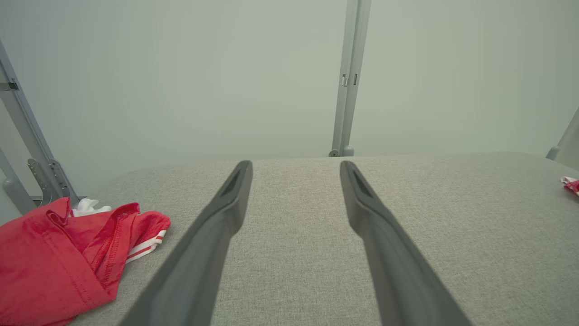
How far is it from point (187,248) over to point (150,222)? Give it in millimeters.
264 millimeters
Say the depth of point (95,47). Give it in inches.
23.0 inches
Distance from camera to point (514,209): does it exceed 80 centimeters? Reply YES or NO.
NO
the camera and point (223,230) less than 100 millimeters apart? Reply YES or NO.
YES
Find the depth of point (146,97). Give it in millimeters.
658 millimeters
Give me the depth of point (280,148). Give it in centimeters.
77.8 centimeters
